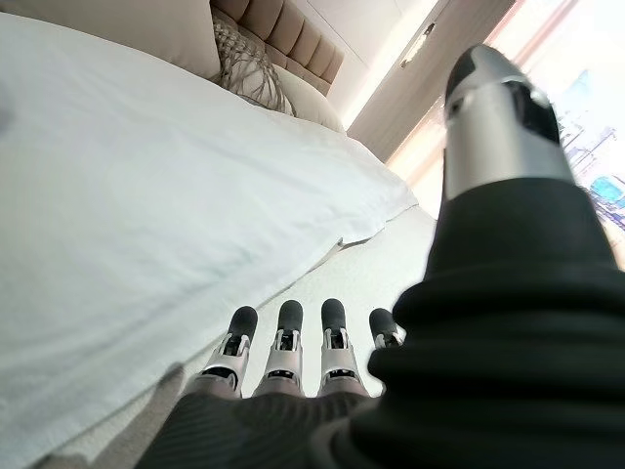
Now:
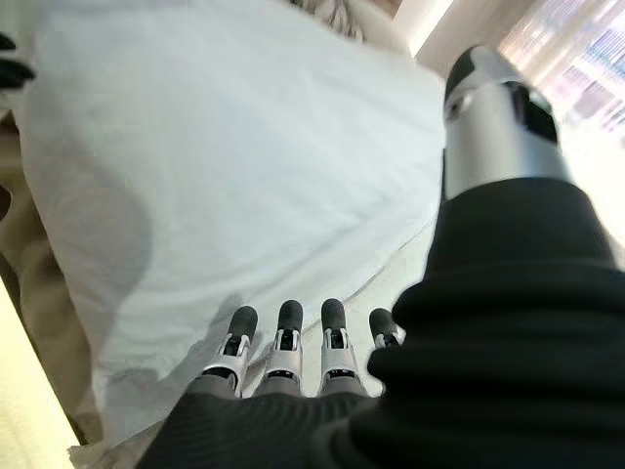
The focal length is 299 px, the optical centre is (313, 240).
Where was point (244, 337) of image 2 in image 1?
on the gripper
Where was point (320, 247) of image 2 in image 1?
[163, 304]
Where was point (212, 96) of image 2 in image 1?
[64, 152]
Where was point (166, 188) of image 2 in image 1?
out of view
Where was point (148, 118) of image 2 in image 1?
out of view
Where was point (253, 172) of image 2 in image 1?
[97, 227]
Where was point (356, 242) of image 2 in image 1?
[208, 298]
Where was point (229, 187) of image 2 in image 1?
[65, 242]
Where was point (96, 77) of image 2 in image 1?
out of view
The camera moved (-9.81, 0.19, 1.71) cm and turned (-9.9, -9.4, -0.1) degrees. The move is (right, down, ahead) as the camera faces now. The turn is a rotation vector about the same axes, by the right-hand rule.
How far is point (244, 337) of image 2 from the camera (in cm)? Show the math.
Match in image 1: it moves with the camera, so can't triangulate
Depth by eye ≈ 11.6 cm
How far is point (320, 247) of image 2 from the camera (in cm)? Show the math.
Match in image 1: (163, 304)
Lens distortion: small
Corrected for the turn = (163, 304) rotated by (9.9, 9.4, 0.1) degrees = (223, 249)
Disparity in x = 223 - 320 = -97 px
Pixels from centre = 223 - 313 = -90 px
Depth = (focal length · move right - pixels from centre · move ahead) / disparity = (299 · (-9.81) - (-90) · 1.71) / (-97) = (-2933.19 - (-153.9)) / (-97) = -2779.29 / (-97) = 28.7 cm
